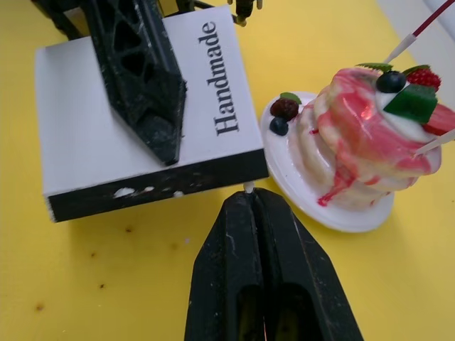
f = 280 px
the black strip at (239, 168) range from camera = 10.1cm.
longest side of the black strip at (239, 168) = 8.0cm.
